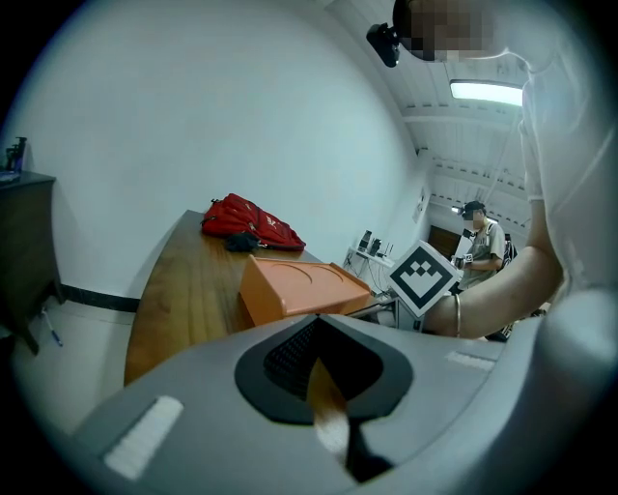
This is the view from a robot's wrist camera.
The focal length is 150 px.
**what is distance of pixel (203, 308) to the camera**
7.0 in

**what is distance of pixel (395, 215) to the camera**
86.1 in

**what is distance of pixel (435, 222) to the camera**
166.2 in

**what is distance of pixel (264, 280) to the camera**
7.7 in

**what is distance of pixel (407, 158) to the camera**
72.6 in

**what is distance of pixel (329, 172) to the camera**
43.1 in

